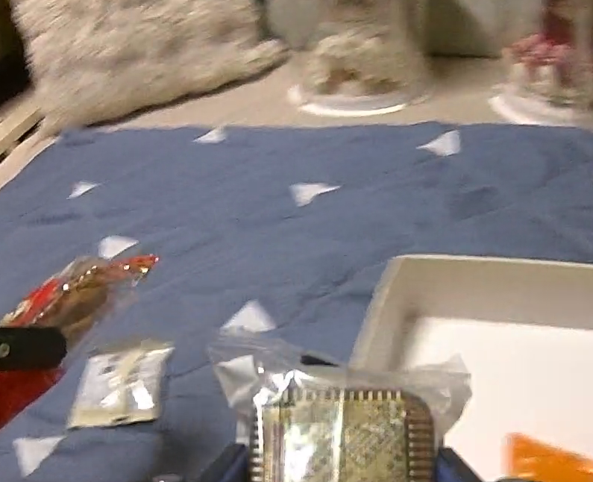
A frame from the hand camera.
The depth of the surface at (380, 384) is 132 millimeters.
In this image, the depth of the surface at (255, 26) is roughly 799 millimeters.
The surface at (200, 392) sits 363 millimeters from the camera.
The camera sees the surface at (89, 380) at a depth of 377 millimeters.
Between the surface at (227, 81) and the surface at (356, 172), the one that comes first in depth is the surface at (356, 172).
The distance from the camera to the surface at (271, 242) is 464 millimeters.
